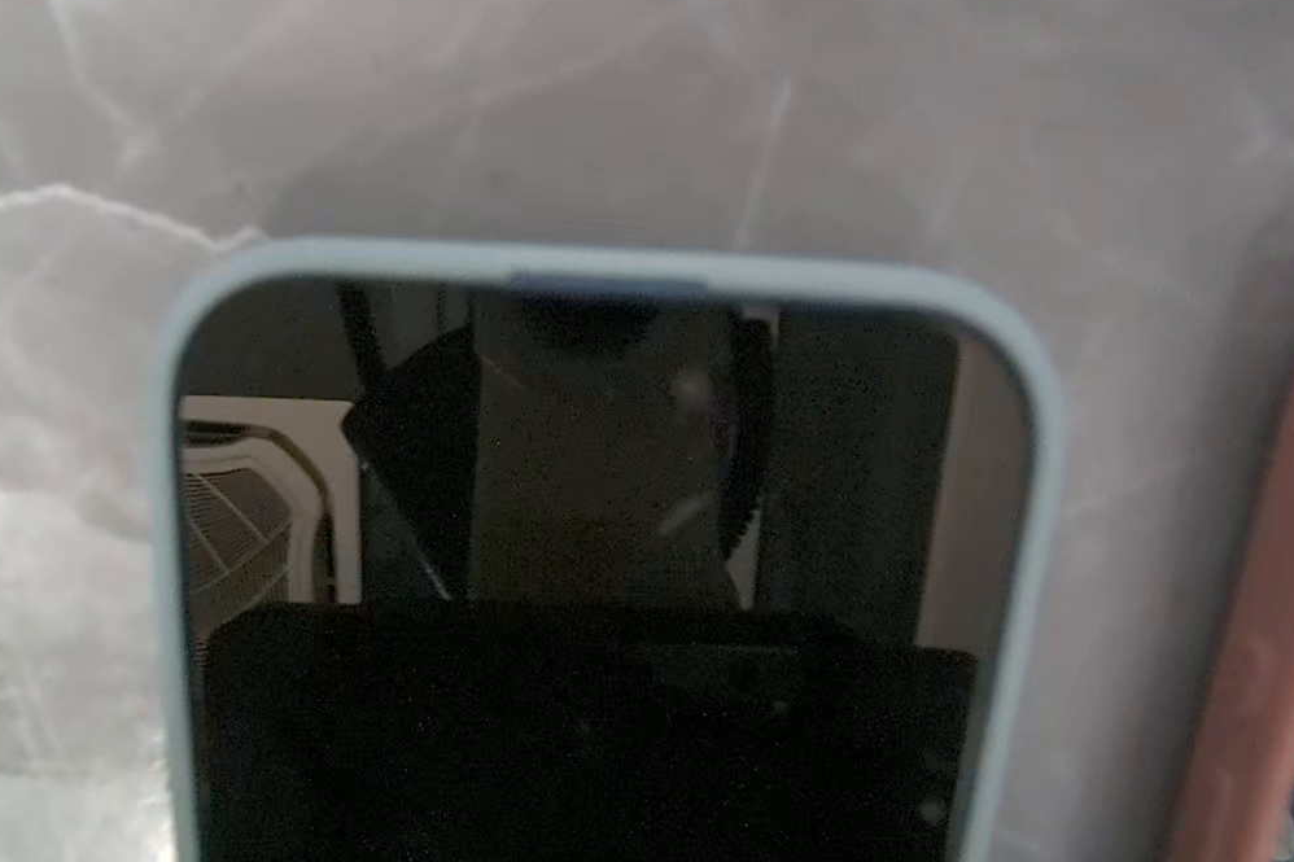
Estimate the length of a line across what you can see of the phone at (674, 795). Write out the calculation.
True size ≈ 7.6 cm
Edges: (176, 795), (991, 795)
Size in pixels = 991 - 176 = 815 px
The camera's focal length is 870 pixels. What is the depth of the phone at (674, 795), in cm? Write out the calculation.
Depth = focal length · true size / size in pixels = 870 · 7.6 / 815 = 8.1 cm
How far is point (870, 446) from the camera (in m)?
0.076
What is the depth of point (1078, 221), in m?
0.077
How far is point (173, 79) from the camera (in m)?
0.077
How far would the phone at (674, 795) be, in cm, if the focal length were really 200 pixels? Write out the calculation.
Depth = focal length · true size / size in pixels = 200 · 7.6 / 815 = 1.9 cm
